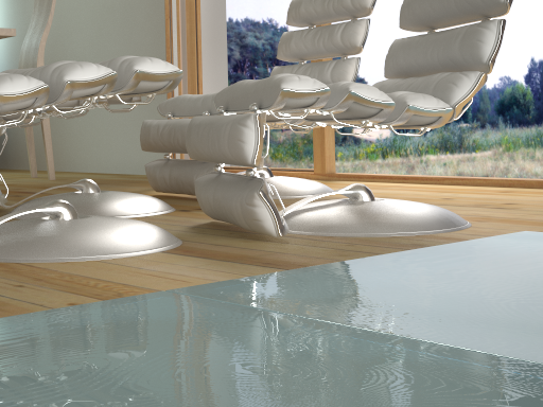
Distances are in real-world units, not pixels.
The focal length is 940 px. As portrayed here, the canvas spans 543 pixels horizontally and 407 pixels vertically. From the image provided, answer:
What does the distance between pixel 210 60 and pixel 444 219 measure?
3087 mm

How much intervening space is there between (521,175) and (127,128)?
2.41m

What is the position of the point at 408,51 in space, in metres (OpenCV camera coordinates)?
(0.39, -0.43, 2.66)

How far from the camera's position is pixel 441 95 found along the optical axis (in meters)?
2.35

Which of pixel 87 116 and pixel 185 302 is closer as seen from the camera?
pixel 185 302

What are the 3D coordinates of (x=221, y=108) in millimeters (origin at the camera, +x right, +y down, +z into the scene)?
(-136, -256, 2534)

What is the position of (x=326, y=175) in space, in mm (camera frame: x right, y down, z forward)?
(255, -135, 4483)

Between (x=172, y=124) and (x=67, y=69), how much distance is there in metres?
1.54

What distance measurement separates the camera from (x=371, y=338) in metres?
1.23

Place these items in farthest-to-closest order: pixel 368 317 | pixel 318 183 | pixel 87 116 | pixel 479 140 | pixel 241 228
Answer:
pixel 87 116, pixel 479 140, pixel 318 183, pixel 241 228, pixel 368 317

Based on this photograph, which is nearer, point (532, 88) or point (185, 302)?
point (185, 302)

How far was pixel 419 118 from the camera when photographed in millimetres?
2311

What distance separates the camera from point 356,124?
252cm

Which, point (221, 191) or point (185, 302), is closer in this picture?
point (185, 302)

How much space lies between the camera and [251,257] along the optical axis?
6.47ft

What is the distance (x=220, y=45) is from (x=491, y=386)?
4466mm

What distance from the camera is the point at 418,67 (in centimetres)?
263

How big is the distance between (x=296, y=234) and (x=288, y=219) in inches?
3.6

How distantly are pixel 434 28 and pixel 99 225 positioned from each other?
1202 mm

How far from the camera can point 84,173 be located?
18.4 ft

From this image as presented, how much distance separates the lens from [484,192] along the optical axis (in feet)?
11.8

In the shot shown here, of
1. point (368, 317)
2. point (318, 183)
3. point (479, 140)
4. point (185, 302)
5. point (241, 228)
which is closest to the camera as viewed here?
point (368, 317)

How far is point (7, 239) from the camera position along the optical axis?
79.0 inches
